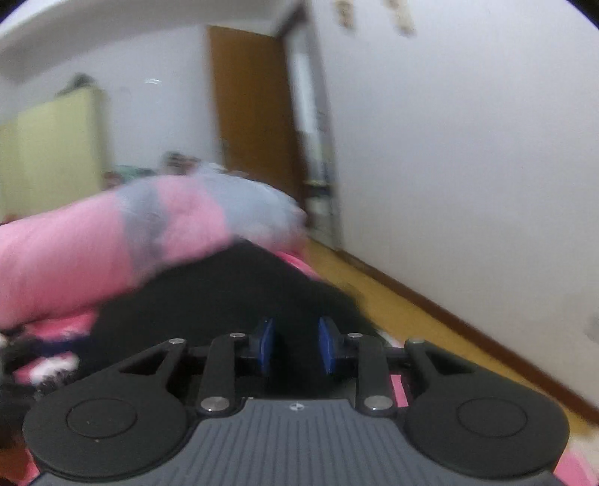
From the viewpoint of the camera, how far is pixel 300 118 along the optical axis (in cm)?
242.5

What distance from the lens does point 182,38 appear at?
1784 millimetres

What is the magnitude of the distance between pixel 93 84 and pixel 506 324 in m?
3.234

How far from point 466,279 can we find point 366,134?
869mm

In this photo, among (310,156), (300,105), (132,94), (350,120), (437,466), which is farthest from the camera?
(310,156)

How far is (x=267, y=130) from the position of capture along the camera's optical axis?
7.235ft

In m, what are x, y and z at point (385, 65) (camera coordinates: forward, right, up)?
(1.011, 0.396, 0.879)

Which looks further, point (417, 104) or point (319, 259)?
point (319, 259)

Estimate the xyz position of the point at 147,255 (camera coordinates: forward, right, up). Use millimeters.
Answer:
(659, -391, 7)

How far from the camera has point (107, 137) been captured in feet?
5.987

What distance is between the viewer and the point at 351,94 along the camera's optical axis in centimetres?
132.0

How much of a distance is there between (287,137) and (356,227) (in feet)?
3.961

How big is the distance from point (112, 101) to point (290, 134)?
168.8 centimetres

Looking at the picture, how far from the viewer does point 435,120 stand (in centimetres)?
89.4

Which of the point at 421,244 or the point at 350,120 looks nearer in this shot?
the point at 421,244

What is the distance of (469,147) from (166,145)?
220.8 cm

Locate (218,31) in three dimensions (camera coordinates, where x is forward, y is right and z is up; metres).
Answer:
(1.627, -0.633, 1.805)

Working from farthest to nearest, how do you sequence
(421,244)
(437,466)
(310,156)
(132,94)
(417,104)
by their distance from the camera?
(310,156) > (132,94) > (421,244) > (417,104) > (437,466)

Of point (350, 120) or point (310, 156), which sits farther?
point (310, 156)

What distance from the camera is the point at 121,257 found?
601mm

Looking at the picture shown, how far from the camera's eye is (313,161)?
274.5cm

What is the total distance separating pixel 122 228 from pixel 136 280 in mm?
146

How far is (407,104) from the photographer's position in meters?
0.998
